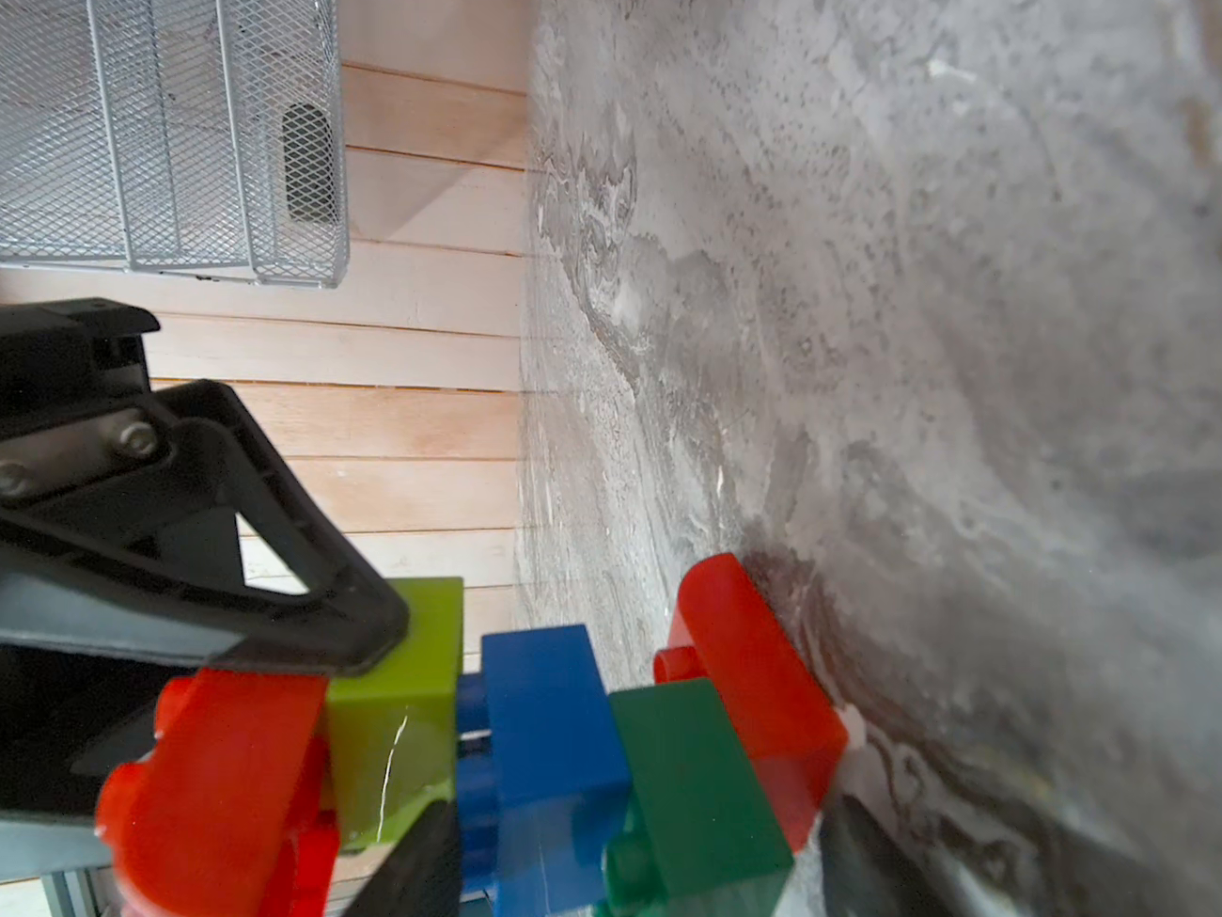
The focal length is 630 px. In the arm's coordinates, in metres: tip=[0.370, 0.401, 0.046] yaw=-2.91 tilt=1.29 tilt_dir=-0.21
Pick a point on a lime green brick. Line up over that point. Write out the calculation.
Lime green brick: pixel (393, 740)
Spot straight below the gripper: (653, 836)
Gap right in the picture ≈ -0.011 m
Gap up in the picture ≈ 0.013 m
Picture right, in the arm's axes = (cos(yaw), sin(yaw)) = (cos(-2.91), sin(-2.91)) = (-0.973, -0.230)
Picture up, in the arm's axes = (-sin(yaw), cos(yaw)) = (0.230, -0.973)
Move = gap right * picture right + gap up * picture up = -0.011 * (-0.973, -0.230) + 0.013 * (0.230, -0.973) = (0.014, -0.010) m
New position = tip + move = (0.370, 0.401) + (0.014, -0.010) = (0.384, 0.391) m
Length of the move = sqrt(0.014^2 + (-0.010)^2) = 0.017 m
Lined up already (within 0.02 m)? 0.017 < 0.02, so yes
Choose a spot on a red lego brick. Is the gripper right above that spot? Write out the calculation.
Red lego brick: pixel (730, 642)
Spot straight below the gripper: (653, 836)
Gap right in the picture ≈ -0.018 m (measured parallel to the ground, though from here the point appears right of the landing spot)
Gap up in the picture ≈ 0.021 m
Picture right, in the arm's axes = (cos(yaw), sin(yaw)) = (cos(-2.91), sin(-2.91)) = (-0.973, -0.230)
Picture up, in the arm's axes = (-sin(yaw), cos(yaw)) = (0.230, -0.973)
Move = gap right * picture right + gap up * picture up = -0.018 * (-0.973, -0.230) + 0.021 * (0.230, -0.973) = (0.022, -0.016) m
New position = tip + move = (0.370, 0.401) + (0.022, -0.016) = (0.392, 0.385) m
Length of the move = sqrt(0.022^2 + (-0.016)^2) = 0.027 m
Lined up (within 0.02 m)? 0.027 >= 0.02, so no
